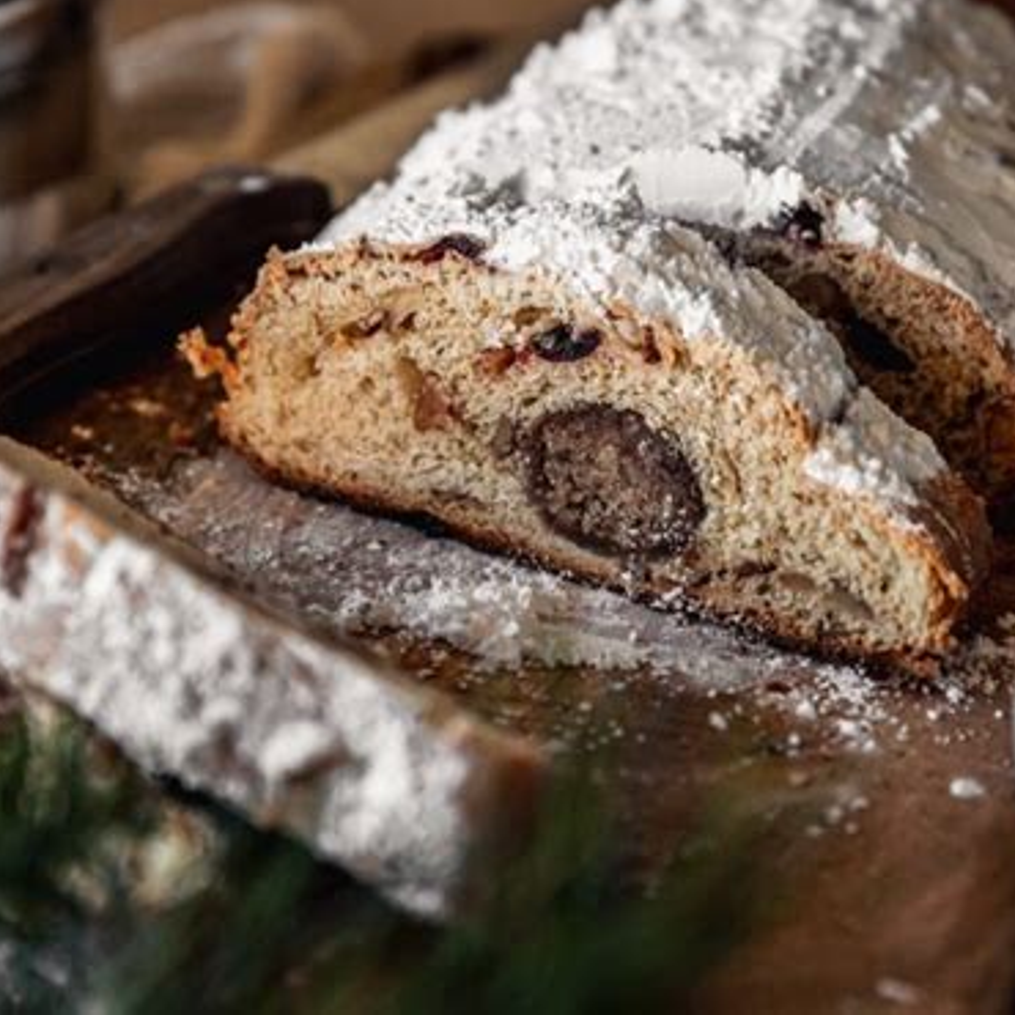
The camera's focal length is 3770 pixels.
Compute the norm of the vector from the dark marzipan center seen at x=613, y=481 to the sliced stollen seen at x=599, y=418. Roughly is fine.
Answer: 0.01 meters
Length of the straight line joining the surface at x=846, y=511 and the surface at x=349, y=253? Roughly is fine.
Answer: 0.10 meters
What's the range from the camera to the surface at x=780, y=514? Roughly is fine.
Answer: 0.59 meters
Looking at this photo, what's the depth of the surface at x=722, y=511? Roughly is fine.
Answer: 0.60 meters
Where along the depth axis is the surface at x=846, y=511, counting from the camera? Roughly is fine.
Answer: 0.58 meters
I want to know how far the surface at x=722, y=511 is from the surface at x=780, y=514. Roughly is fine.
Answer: 0.01 meters
